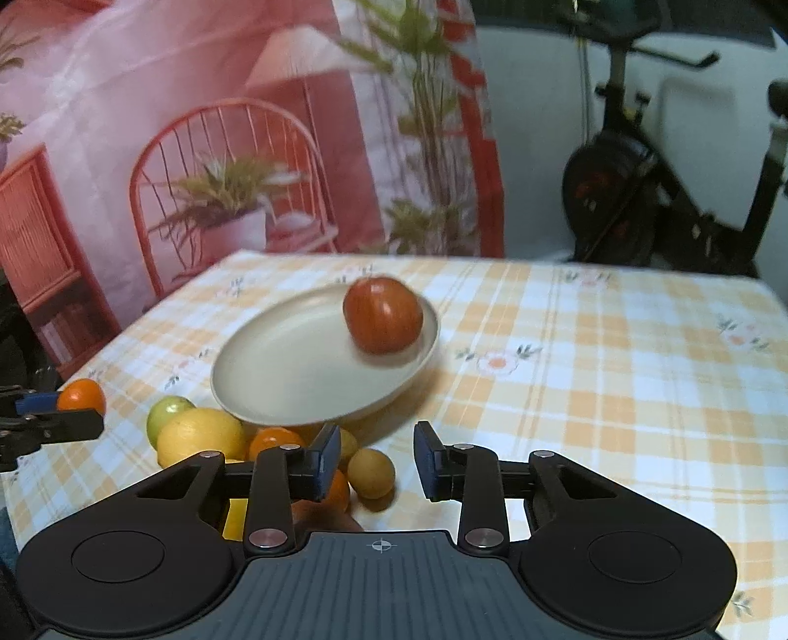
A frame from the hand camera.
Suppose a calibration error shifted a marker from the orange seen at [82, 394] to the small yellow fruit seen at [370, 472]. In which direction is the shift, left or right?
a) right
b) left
a
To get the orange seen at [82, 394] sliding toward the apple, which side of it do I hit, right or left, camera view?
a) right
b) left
b
